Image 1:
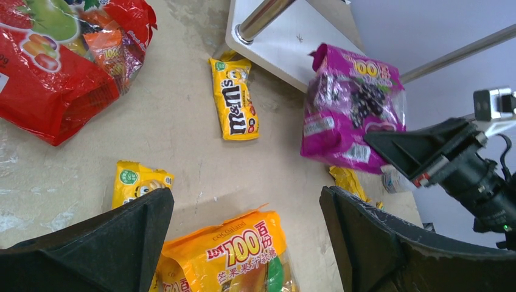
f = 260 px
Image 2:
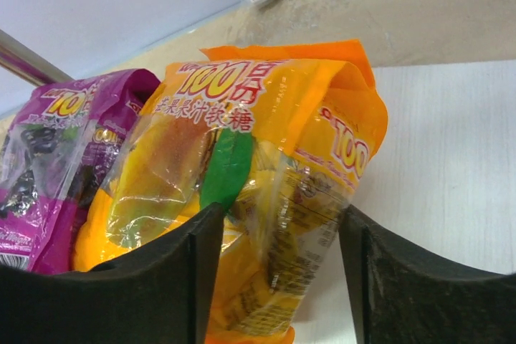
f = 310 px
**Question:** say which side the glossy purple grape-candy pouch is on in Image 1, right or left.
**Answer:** right

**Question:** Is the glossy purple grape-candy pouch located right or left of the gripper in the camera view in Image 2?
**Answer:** left

